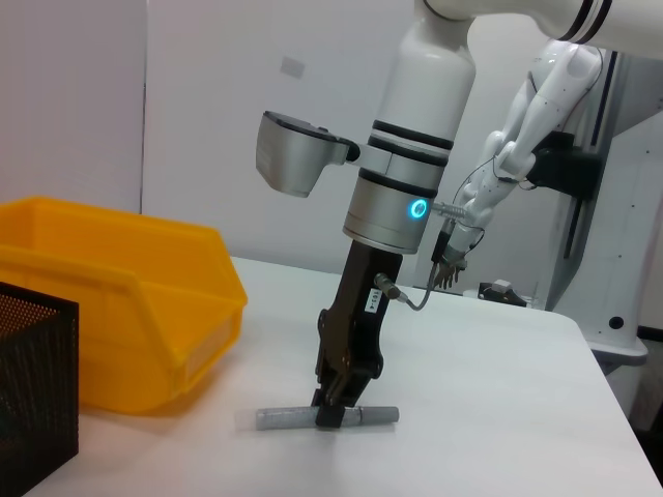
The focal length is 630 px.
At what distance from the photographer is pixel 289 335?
64.5 centimetres

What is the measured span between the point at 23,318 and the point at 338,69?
53.8 centimetres

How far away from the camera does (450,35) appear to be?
41.6 centimetres

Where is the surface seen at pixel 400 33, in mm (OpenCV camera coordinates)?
(95, -274, 799)

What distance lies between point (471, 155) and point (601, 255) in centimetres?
69.6

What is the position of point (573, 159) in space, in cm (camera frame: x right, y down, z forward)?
(77.2, -28.3, 197.8)

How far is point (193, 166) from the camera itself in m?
0.89

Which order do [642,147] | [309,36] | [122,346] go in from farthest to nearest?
[642,147] > [309,36] > [122,346]

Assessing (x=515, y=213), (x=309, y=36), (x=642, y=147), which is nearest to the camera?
(x=309, y=36)

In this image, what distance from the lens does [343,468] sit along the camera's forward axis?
445 millimetres

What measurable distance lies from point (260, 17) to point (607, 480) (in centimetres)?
65.3

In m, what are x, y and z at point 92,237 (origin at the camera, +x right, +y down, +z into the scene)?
(-0.209, -0.012, 0.572)

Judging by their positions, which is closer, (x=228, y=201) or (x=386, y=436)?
(x=386, y=436)

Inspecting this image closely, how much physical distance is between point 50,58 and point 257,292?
0.33 m

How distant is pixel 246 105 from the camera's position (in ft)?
2.79

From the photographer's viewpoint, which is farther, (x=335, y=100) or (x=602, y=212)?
(x=602, y=212)

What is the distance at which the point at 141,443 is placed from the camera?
1.459ft

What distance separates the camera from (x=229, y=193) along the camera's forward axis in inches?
34.96

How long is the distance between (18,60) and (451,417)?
507 mm

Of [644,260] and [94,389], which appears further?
[644,260]

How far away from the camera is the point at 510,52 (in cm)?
239.0

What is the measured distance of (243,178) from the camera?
2.885 feet

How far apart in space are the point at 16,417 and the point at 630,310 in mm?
2021
